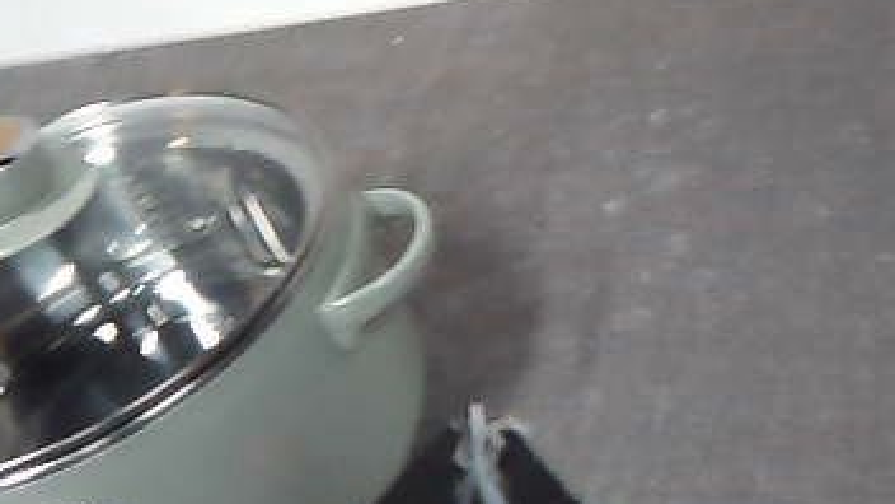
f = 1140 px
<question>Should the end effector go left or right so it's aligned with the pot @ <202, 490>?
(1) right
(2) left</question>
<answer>2</answer>
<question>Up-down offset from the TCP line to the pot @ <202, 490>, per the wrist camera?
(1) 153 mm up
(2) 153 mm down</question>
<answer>2</answer>
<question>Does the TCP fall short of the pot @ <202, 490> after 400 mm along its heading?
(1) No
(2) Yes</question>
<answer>1</answer>
